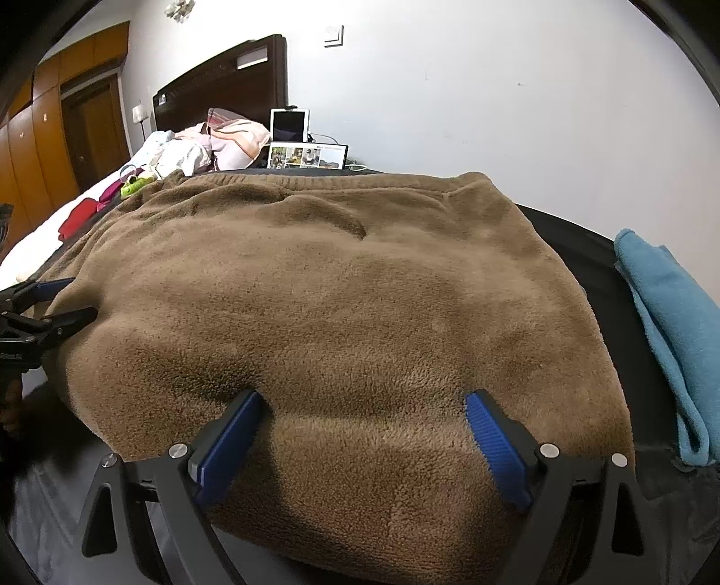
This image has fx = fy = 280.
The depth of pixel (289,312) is 12.7 cm.
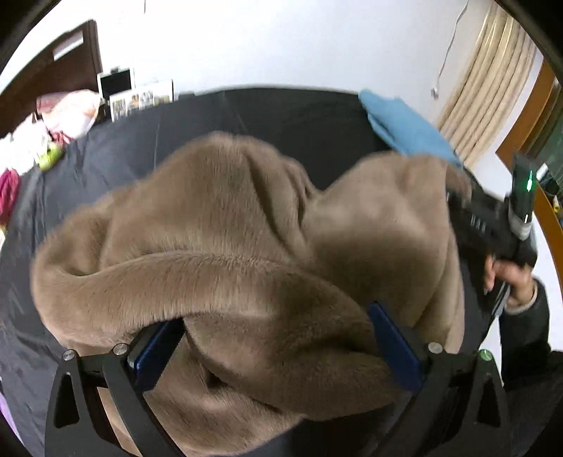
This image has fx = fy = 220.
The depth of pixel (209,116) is 35.6 cm.
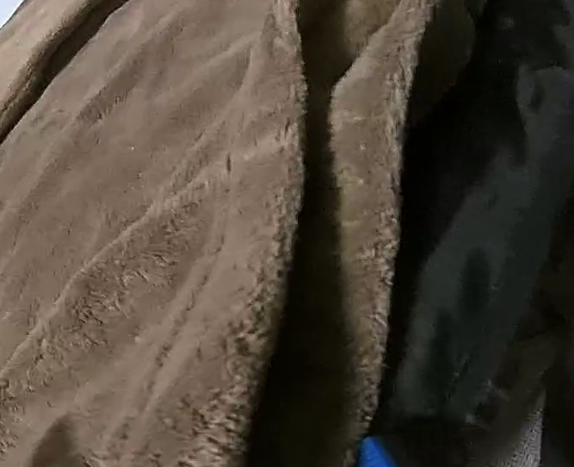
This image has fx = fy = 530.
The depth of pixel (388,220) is 12.0 cm.
